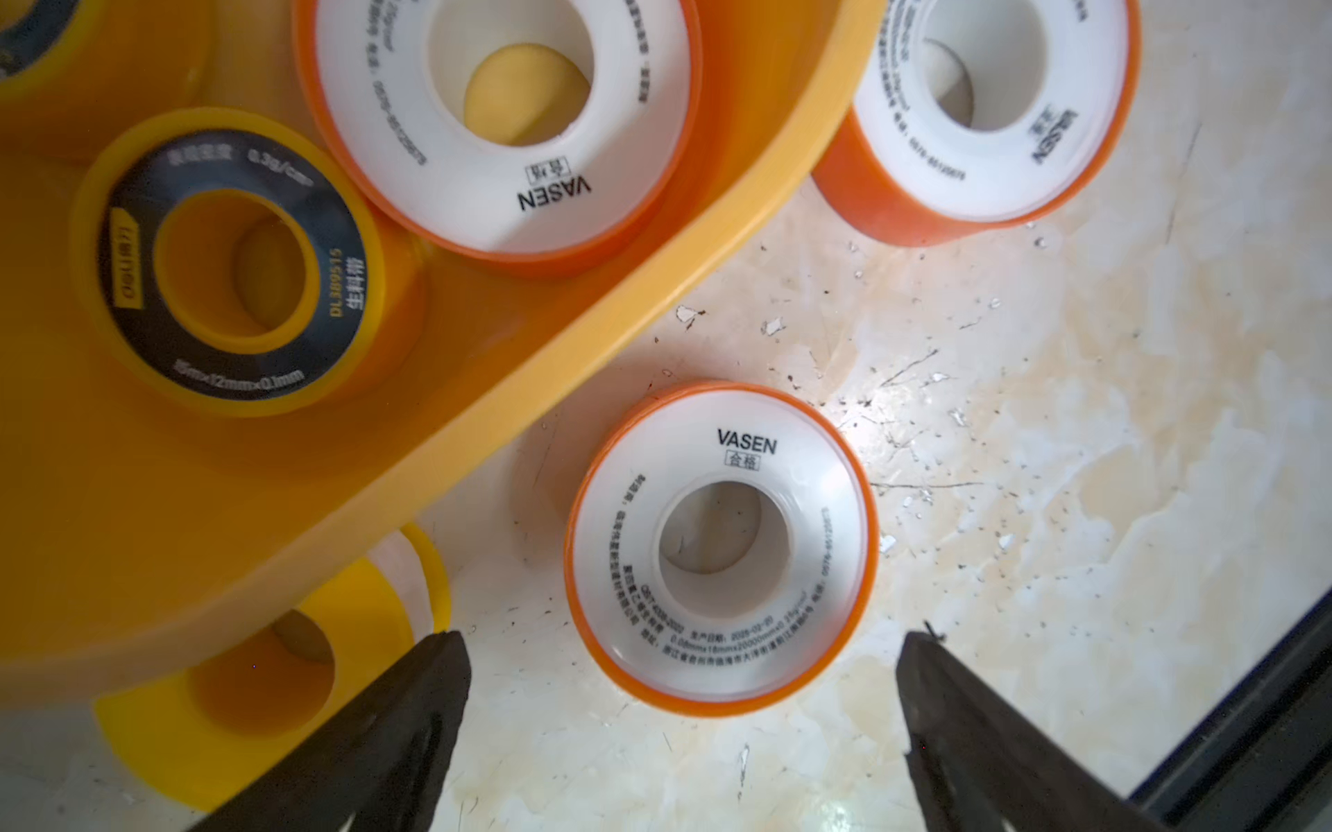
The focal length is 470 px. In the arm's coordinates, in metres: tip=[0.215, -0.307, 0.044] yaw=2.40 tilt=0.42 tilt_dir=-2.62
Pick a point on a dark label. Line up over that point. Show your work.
Dark label: at (210, 160)
Going straight down, the gripper lands at: (664, 642)
Gap right in the image ≈ -0.084 m
Gap up in the image ≈ 0.094 m
Image right, in the arm's axes = (cos(yaw), sin(yaw)) = (cos(2.40), sin(2.40)) = (-0.737, 0.675)
Image up, in the arm's axes = (-sin(yaw), cos(yaw)) = (-0.675, -0.737)
Move = gap right · image right + gap up · image up = -0.084 · (-0.737, 0.675) + 0.094 · (-0.675, -0.737) = (-0.002, -0.126) m
New position = tip + move = (0.215, -0.307) + (-0.002, -0.126) = (0.213, -0.433) m
Distance to move = √((-0.002)² + (-0.126)²) = 0.126 m
Lined up before the move (within 0.02 m)? 0.126 ≥ 0.02, so no
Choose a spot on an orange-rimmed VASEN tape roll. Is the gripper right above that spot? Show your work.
Orange-rimmed VASEN tape roll: at (723, 521)
Going straight down, the gripper lands at: (664, 642)
Gap right in the image ≈ 0.018 m
Gap up in the image ≈ 0.018 m
Image right, in the arm's axes = (cos(yaw), sin(yaw)) = (cos(2.40), sin(2.40)) = (-0.737, 0.675)
Image up, in the arm's axes = (-sin(yaw), cos(yaw)) = (-0.675, -0.737)
Move = gap right · image right + gap up · image up = 0.018 · (-0.737, 0.675) + 0.018 · (-0.675, -0.737) = (-0.025, -0.001) m
New position = tip + move = (0.215, -0.307) + (-0.025, -0.001) = (0.190, -0.308) m
Distance to move = √((-0.025)² + (-0.001)²) = 0.025 m
Lined up (within 0.02 m)? 0.025 ≥ 0.02, so no
